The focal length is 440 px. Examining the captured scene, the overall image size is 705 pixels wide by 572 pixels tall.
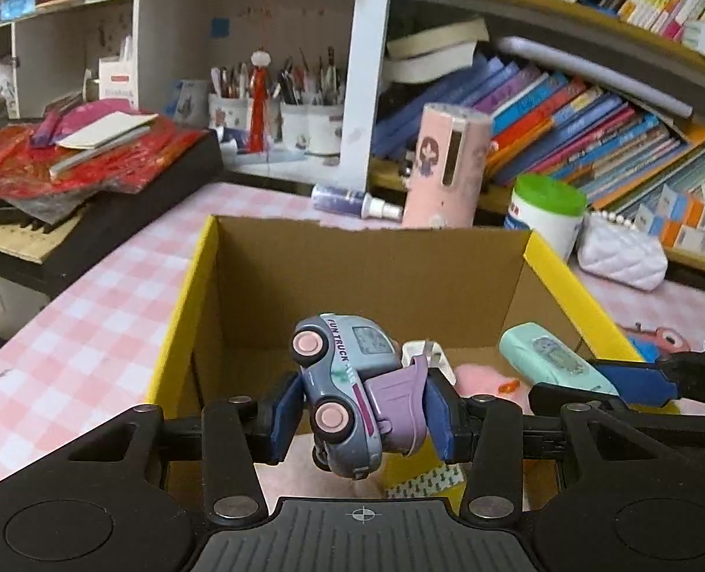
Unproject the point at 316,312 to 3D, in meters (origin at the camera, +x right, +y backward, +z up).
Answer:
(-0.027, -0.326, -0.020)

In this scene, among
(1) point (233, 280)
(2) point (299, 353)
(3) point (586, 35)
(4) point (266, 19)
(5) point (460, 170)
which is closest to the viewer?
(2) point (299, 353)

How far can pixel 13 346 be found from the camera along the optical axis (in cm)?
30.0

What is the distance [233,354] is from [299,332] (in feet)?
0.657

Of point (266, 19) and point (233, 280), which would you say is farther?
point (266, 19)

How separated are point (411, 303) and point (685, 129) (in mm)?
558

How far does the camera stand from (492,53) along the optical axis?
1.755 ft

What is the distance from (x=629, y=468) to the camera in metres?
0.062

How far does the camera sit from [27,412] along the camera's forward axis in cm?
25.2

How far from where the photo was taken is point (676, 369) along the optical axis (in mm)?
147

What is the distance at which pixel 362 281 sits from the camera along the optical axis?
315mm

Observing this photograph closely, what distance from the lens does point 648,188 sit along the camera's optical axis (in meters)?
0.546

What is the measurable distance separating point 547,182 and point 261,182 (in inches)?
16.52

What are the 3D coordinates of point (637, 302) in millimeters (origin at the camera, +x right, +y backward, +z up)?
(356, -464, -23)

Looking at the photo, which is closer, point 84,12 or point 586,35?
point 586,35

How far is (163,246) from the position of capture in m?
0.458

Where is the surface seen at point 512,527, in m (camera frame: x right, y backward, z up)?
(0.024, -0.056, -0.037)

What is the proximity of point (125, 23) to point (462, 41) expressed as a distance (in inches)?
31.75

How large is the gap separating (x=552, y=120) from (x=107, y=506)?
641 millimetres

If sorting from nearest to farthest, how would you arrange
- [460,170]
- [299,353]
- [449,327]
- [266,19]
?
[299,353], [449,327], [460,170], [266,19]

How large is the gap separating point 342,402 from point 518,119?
56.1 cm

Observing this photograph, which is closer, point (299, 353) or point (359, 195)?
point (299, 353)

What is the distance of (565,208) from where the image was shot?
1.435ft
